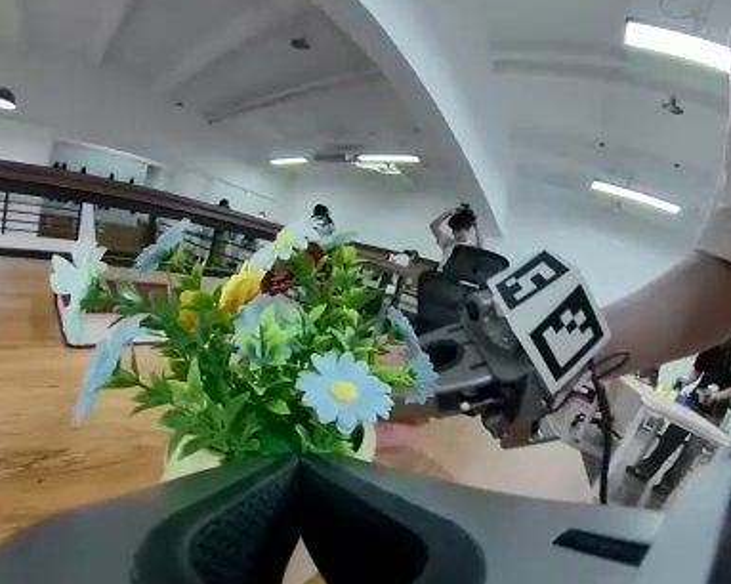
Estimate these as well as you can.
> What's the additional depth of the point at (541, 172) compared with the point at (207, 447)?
approximately 454.5 centimeters
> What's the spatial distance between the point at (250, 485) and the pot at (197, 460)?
approximately 5.9 centimeters
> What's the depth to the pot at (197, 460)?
approximately 10.4 centimeters
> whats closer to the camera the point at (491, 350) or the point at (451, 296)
the point at (491, 350)
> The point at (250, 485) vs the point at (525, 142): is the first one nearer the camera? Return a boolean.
true
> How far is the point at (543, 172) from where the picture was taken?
approximately 461.9 centimeters
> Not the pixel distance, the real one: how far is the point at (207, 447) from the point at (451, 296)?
approximately 141.6 centimeters
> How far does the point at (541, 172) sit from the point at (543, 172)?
approximately 3.8 centimeters
